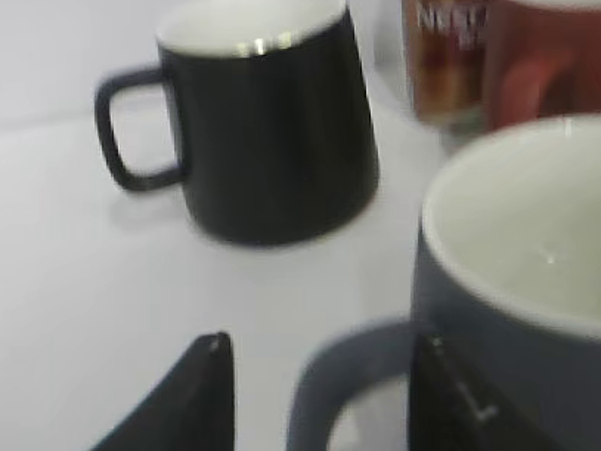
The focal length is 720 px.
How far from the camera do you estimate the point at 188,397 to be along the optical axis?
9.6 cm

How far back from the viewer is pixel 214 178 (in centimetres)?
29.6

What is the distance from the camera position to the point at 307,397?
152 millimetres

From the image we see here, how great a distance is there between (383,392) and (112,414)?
0.287 ft

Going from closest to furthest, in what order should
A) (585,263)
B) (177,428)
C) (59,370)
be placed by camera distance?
(177,428) → (585,263) → (59,370)

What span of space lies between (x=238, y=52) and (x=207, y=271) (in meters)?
0.090

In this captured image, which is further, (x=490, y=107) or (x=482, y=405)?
(x=490, y=107)

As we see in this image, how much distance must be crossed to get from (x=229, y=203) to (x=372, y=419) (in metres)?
0.116

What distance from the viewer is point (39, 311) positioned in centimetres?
29.2

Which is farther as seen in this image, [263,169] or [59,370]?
[263,169]

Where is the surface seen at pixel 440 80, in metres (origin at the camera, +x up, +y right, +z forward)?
(0.073, 0.070, 0.361)

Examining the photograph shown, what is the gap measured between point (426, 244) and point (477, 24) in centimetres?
21.6

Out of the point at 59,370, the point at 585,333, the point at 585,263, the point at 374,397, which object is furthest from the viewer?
the point at 59,370

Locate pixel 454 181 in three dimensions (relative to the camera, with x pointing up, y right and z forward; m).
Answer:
(0.011, 0.037, 0.173)

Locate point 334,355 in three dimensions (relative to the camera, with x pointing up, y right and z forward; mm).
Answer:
(-27, 7, 153)

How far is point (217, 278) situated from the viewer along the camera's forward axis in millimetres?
292

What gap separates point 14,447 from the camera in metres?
0.234

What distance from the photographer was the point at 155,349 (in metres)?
0.262

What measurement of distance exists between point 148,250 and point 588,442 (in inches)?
8.68

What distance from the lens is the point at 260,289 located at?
0.926ft

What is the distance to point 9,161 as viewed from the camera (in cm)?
41.8

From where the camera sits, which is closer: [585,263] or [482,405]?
[482,405]

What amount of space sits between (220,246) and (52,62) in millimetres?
204
